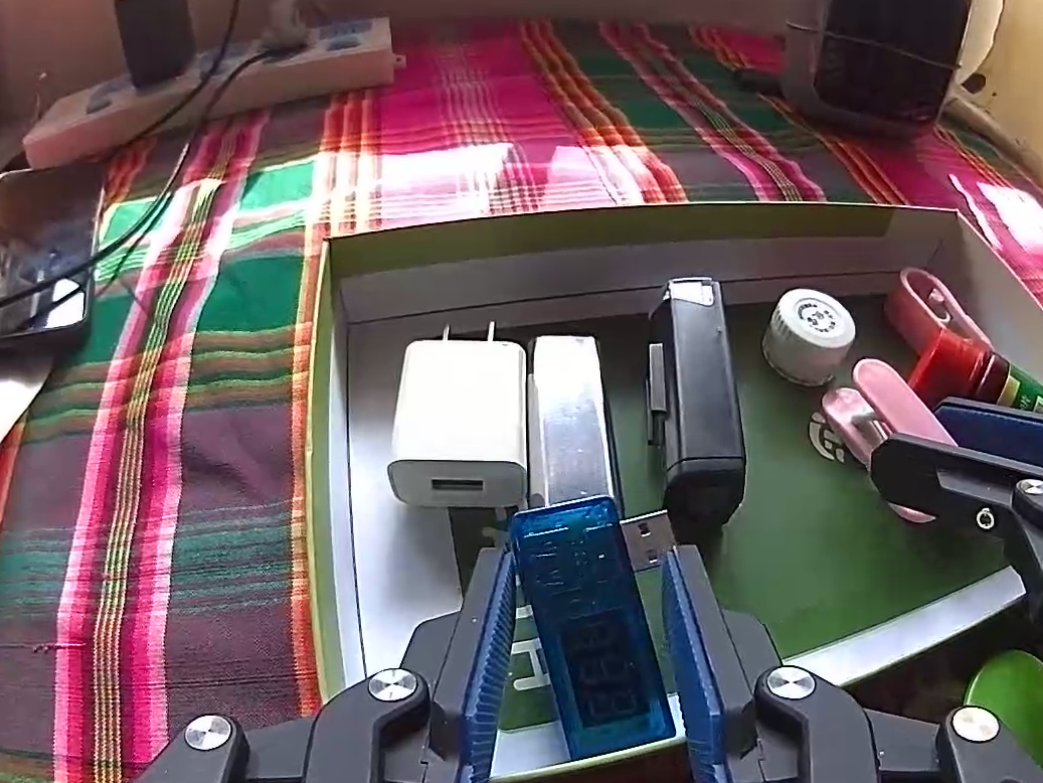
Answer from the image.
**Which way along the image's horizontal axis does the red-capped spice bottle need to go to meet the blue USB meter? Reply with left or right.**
left

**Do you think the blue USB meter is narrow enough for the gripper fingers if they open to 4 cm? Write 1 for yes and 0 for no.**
1

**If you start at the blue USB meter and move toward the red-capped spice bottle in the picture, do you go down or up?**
up

